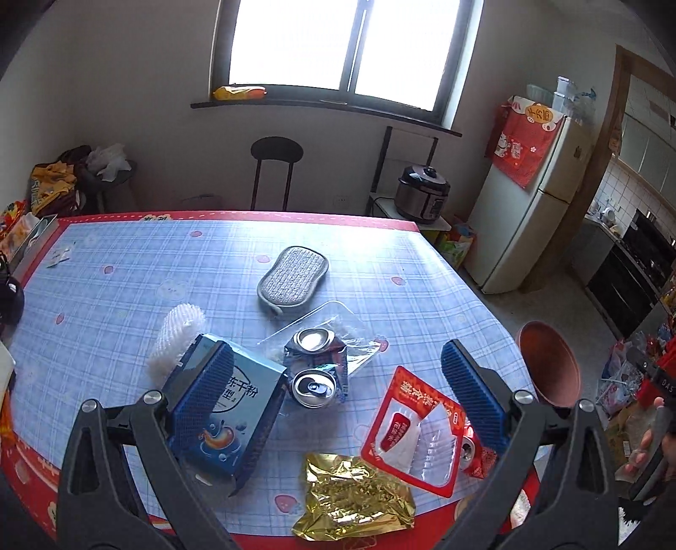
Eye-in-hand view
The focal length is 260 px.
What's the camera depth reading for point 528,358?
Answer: about 56.4 cm
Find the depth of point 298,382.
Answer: about 28.6 cm
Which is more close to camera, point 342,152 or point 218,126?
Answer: point 218,126
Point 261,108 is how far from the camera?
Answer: about 104.2 cm
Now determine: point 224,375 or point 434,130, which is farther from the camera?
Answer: point 434,130
